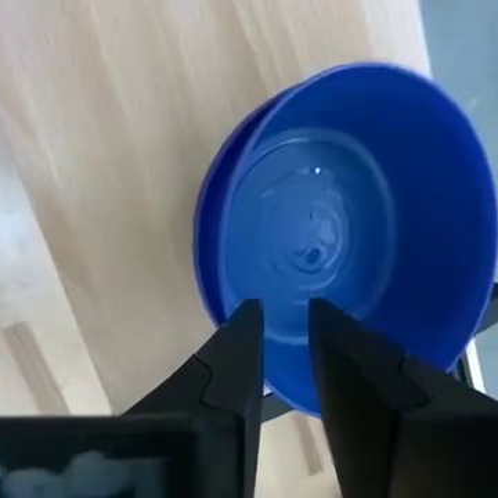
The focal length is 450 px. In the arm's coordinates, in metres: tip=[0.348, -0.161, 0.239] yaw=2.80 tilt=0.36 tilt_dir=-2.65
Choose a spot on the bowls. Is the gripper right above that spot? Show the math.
Bowls: at (367, 220)
Going straight down, the gripper lands at: (188, 242)
Gap right in the image ≈ 0.062 m
Gap up in the image ≈ 0.022 m
Image right, in the arm's axes = (cos(yaw), sin(yaw)) = (cos(2.80), sin(2.80)) = (-0.942, 0.335)
Image up, in the arm's axes = (-sin(yaw), cos(yaw)) = (-0.335, -0.942)
Move = gap right * image right + gap up * image up = 0.062 * (-0.942, 0.335) + 0.022 * (-0.335, -0.942) = (-0.066, 0.000) m
New position = tip + move = (0.348, -0.161) + (-0.066, 0.000) = (0.282, -0.161) m
Length of the move = sqrt((-0.066)^2 + 0.000^2) = 0.066 m
Lined up (within 0.02 m)? 0.066 >= 0.02, so no
